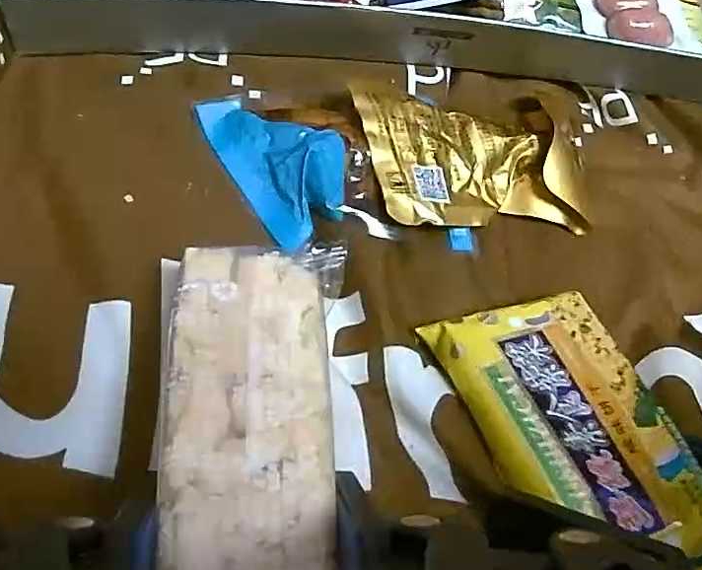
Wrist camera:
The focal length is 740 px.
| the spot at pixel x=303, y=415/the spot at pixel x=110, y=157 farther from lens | The spot at pixel x=110, y=157. |
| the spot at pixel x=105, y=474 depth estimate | 15 centimetres. |
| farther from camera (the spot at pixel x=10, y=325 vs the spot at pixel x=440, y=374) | The spot at pixel x=440, y=374. |
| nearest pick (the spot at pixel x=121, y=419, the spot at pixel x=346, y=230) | The spot at pixel x=121, y=419. |
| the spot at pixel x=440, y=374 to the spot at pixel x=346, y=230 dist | 6 centimetres. |
